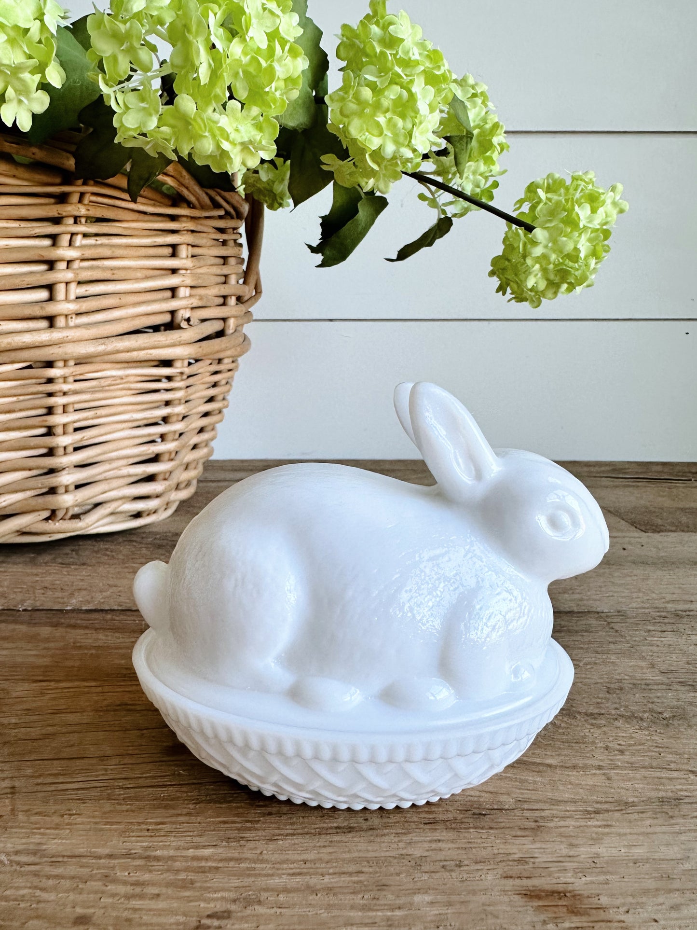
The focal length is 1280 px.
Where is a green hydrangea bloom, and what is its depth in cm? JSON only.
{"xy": [211, 135], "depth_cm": 44.3}
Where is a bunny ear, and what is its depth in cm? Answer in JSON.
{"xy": [450, 441], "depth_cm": 41.9}
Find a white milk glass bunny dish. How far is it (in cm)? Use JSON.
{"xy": [372, 617], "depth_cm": 39.4}
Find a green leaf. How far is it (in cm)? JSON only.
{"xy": [68, 92], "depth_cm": 49.8}
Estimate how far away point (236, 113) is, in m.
0.444
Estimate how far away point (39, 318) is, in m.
0.570
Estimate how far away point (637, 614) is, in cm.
59.4
